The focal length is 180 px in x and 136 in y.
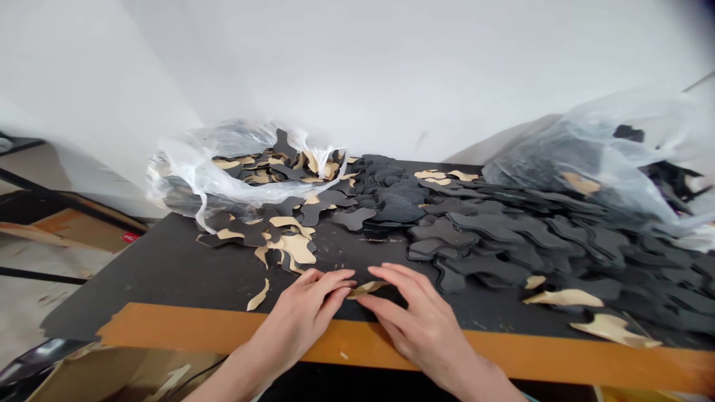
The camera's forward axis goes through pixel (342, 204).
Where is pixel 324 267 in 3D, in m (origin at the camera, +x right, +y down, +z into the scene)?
(-0.029, 0.136, 0.287)

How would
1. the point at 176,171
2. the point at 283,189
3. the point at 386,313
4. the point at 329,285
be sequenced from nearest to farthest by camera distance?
1. the point at 386,313
2. the point at 329,285
3. the point at 176,171
4. the point at 283,189

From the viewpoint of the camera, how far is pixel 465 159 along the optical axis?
56.9 cm

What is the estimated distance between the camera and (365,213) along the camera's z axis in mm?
340

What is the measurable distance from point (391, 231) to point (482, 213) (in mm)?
160

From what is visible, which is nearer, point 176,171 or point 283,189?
point 176,171

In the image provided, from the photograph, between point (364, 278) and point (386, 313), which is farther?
point (364, 278)

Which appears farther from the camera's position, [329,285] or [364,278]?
[364,278]

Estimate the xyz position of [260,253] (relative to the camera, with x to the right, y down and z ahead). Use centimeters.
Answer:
(-13.5, 10.5, 28.8)

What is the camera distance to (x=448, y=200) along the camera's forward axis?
367 mm

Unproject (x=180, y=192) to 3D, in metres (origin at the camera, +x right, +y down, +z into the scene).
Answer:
(-0.264, -0.026, 0.287)

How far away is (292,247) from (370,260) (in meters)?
0.136

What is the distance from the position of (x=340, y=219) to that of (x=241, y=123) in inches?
14.06

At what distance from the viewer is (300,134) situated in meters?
0.400

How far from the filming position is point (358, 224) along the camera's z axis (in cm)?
33.7

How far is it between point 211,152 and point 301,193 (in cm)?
18.2

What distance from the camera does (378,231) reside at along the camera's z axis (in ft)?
1.138

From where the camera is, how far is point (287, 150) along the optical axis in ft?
1.341

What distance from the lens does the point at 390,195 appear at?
36.6 centimetres

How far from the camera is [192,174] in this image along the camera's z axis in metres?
0.268

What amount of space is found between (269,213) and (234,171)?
0.115m

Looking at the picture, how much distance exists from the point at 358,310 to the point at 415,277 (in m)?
0.113

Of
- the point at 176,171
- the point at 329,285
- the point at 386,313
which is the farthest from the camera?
the point at 176,171
